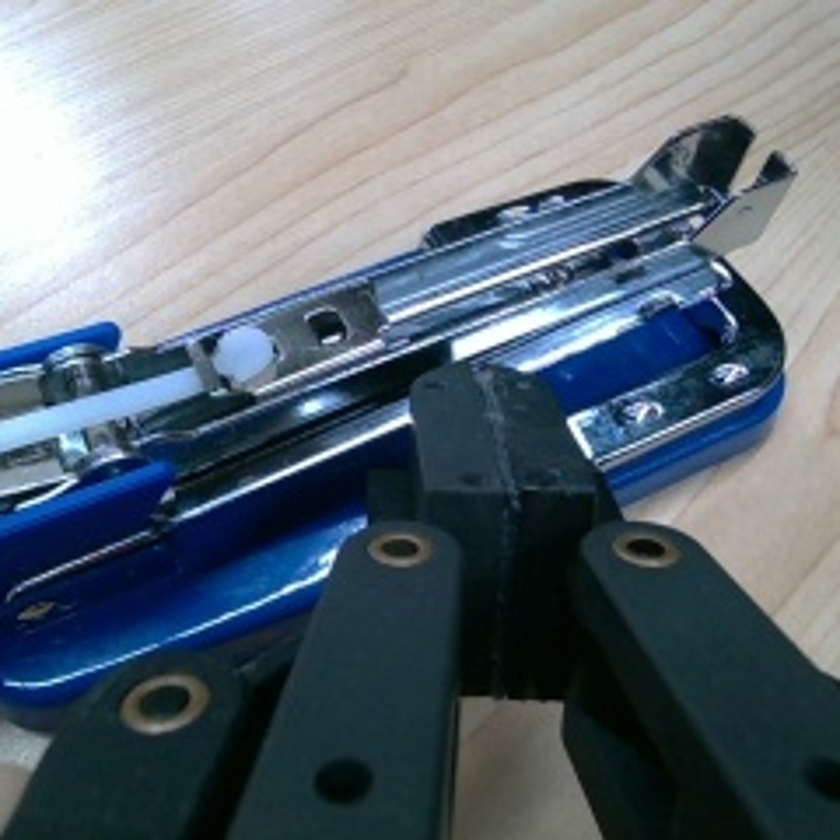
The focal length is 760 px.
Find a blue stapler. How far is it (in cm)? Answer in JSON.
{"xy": [103, 488], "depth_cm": 8.5}
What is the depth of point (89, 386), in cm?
9.3
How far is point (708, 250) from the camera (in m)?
0.129
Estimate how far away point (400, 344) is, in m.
0.103
